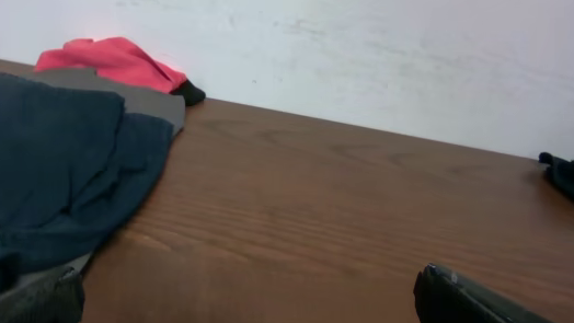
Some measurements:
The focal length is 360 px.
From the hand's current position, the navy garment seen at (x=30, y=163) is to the left.
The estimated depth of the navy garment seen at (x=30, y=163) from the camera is thirty-one centimetres.
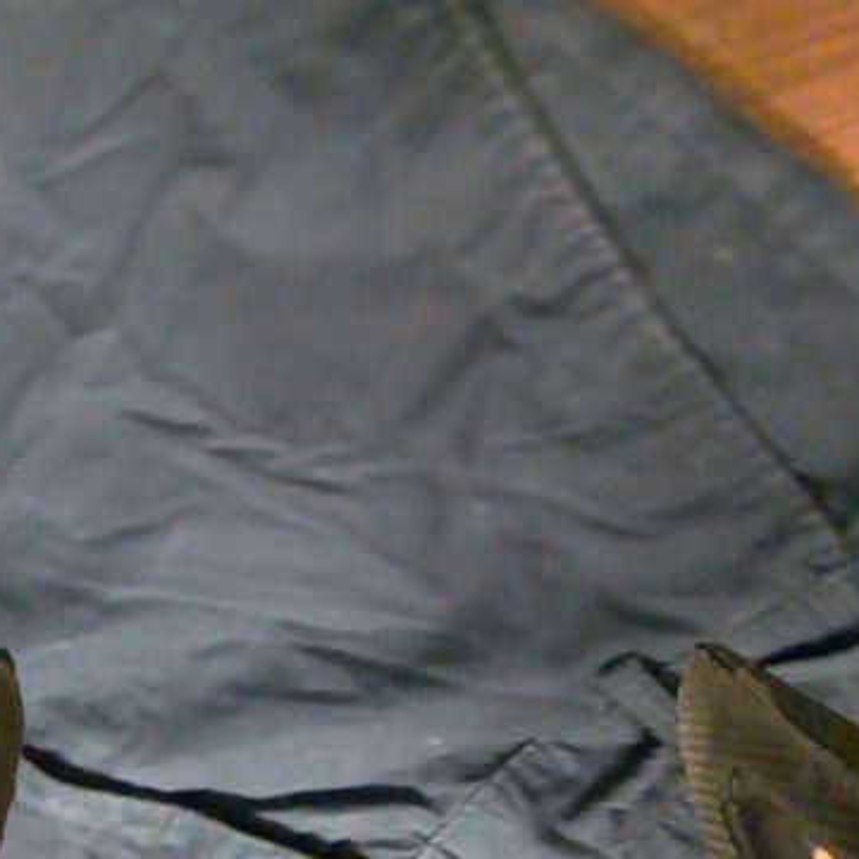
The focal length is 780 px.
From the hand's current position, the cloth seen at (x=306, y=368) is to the left.
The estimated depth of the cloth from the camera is twenty-one centimetres.
